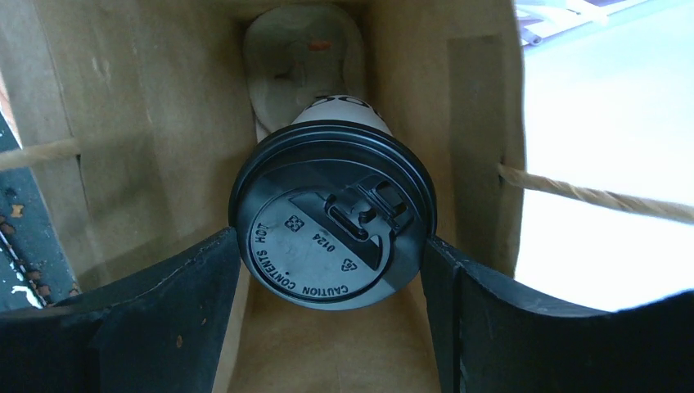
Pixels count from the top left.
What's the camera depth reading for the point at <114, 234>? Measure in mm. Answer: 113
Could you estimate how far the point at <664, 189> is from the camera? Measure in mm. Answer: 557
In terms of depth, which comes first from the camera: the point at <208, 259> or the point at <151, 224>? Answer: point at <208, 259>
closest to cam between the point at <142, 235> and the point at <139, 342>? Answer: point at <139, 342>
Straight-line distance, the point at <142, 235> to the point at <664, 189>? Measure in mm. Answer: 728
